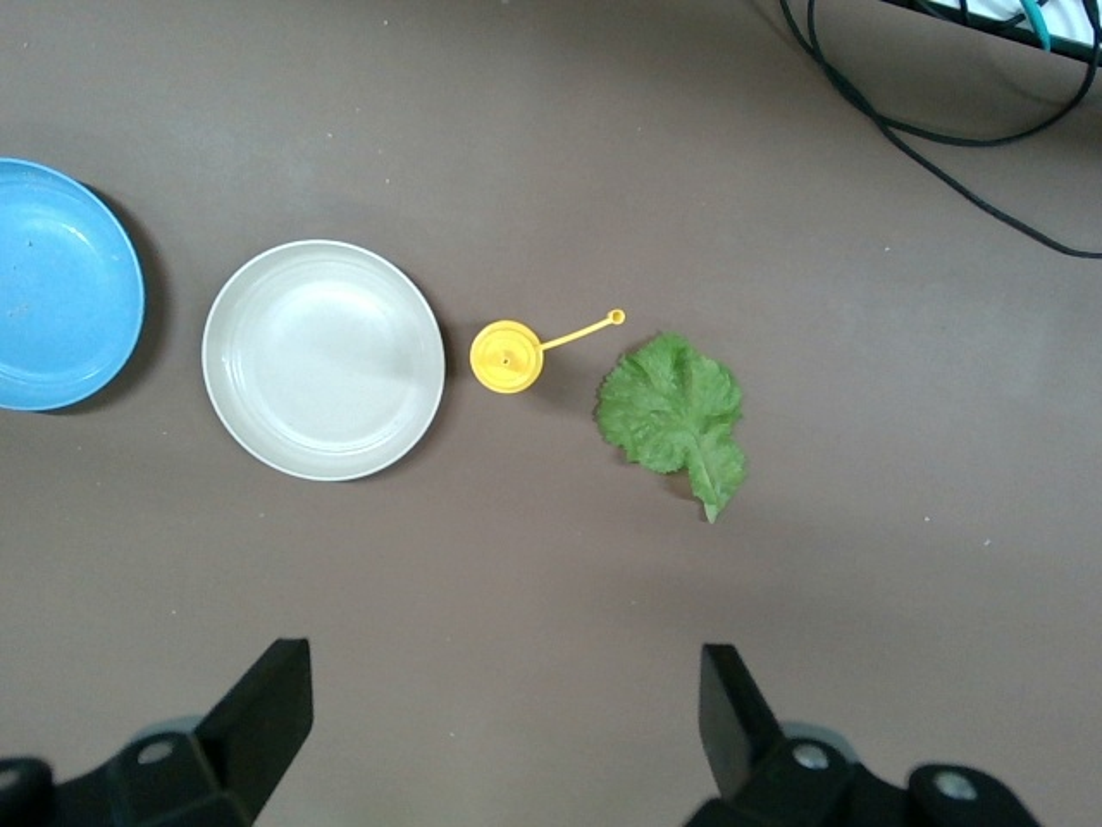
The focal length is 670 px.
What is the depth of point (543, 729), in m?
0.633
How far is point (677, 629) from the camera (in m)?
0.622
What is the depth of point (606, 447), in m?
0.594
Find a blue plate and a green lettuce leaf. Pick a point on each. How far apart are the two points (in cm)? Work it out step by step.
Blue plate: at (71, 274), depth ≈ 54.5 cm
Green lettuce leaf: at (667, 404), depth ≈ 57.6 cm
Gap in the image plane ≈ 50.8 cm
Depth gap = 57.6 - 54.5 = 3.1 cm
Distance = sqrt(gap in the image plane^2 + depth gap^2) = sqrt(50.8^2 + 3.1^2) = 50.9 cm
